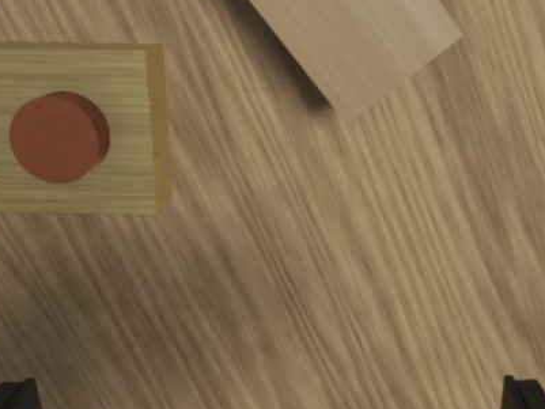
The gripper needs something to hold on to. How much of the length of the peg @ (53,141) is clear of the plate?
11 mm
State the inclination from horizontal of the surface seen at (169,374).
0 degrees
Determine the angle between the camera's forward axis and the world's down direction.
20 degrees
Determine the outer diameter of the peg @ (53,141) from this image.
29 mm
